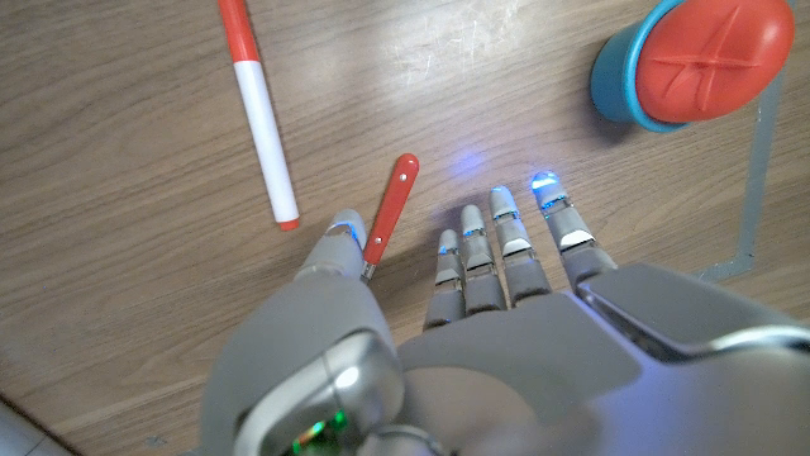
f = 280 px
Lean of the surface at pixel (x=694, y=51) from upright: 37 degrees
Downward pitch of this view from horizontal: 72 degrees
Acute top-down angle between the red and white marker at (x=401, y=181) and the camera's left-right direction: 66 degrees
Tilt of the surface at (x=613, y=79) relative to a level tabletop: 77 degrees
